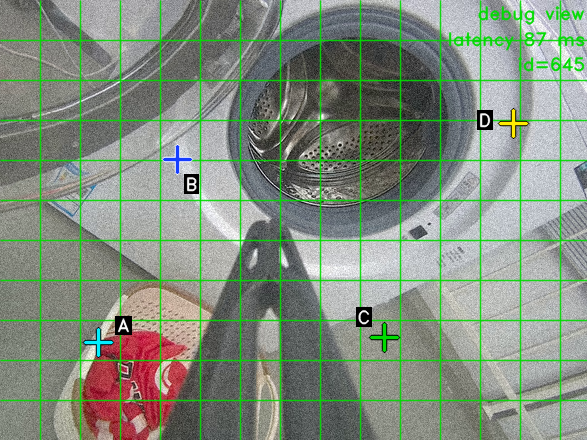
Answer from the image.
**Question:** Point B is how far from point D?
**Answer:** ~477 millimeters

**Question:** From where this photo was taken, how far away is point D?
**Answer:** ~408 millimeters

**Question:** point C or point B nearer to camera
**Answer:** point B

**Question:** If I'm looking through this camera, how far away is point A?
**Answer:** ~345 millimeters

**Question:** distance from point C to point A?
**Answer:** ~1223 millimeters

